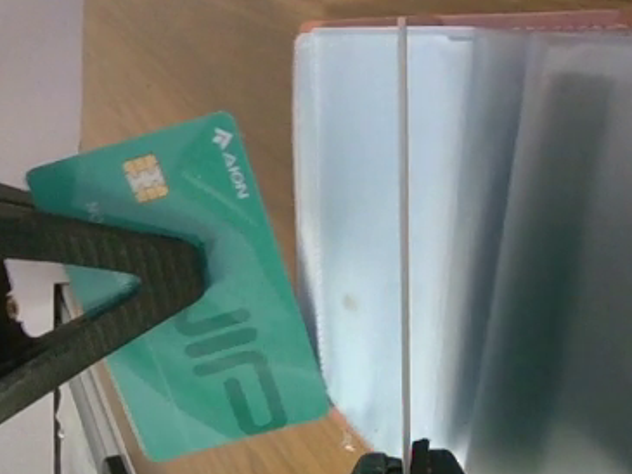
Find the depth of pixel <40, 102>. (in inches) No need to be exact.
Approx. 21 inches
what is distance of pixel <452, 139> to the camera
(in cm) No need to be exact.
Approx. 13 centimetres
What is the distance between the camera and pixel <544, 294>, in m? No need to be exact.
Approx. 0.11 metres
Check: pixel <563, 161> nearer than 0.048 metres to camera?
No
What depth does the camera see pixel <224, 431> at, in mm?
Approx. 192 millimetres
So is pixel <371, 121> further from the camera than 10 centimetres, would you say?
Yes
